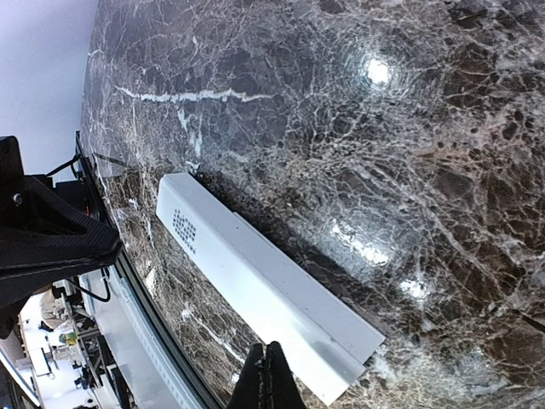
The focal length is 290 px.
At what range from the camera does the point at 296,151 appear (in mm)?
126

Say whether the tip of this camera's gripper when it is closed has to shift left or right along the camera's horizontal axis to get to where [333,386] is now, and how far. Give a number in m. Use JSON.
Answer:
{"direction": "right", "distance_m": 0.025}

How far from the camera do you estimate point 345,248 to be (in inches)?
4.51

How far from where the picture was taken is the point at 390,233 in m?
0.100

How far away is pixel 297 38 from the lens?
4.54 inches

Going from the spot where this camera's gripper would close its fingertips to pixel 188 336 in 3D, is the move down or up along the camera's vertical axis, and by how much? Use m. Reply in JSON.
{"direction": "down", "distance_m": 0.067}

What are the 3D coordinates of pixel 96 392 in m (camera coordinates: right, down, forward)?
(-0.579, 0.645, 0.748)

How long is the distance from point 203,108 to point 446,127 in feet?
0.458

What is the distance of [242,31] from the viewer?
0.459 ft

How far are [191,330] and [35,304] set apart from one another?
3938 millimetres

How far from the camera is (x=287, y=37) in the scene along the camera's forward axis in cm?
12.0

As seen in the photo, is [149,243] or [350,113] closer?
[350,113]

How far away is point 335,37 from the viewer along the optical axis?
102 mm

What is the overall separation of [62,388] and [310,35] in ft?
12.343

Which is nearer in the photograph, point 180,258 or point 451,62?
point 451,62

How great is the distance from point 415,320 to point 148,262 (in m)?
0.257

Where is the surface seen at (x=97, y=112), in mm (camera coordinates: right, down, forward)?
(-262, -145, 391)

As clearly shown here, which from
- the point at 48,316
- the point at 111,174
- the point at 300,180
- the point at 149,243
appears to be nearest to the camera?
the point at 300,180

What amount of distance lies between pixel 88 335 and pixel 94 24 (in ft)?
11.016

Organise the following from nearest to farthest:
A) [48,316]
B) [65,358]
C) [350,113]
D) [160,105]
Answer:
[350,113], [160,105], [65,358], [48,316]

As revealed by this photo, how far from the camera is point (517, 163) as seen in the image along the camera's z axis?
0.210 ft

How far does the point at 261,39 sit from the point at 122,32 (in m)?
0.268

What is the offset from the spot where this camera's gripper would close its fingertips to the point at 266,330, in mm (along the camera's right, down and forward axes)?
(1, 1, 23)

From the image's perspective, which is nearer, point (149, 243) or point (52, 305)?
point (149, 243)

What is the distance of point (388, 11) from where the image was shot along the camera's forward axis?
0.084 m

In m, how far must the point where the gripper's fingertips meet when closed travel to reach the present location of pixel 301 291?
0.031

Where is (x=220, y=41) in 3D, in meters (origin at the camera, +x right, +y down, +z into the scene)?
(-0.026, -0.098, 0.154)
